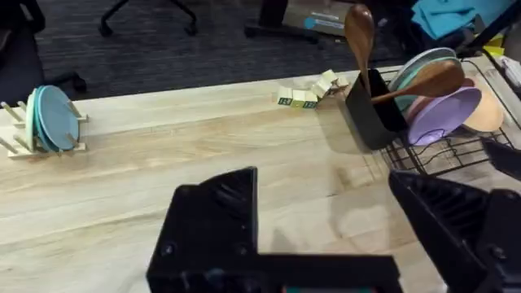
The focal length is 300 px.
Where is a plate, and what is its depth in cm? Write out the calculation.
Position in the image: (59, 120)
Endpoints: (44, 87), (70, 148)
Span in the image = √((70 - 44)² + (148 - 87)²) = 66 px
Real span ≈ 11.2 cm
Depth = focal length × real span / span in the image = 300 × 11.2 / 66 = 50.9 cm
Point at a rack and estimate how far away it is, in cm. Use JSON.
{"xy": [458, 150], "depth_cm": 75.4}
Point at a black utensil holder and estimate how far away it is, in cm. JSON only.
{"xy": [378, 121], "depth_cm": 59.8}
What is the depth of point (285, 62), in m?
1.975
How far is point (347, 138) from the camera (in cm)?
71.0
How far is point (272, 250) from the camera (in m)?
0.567
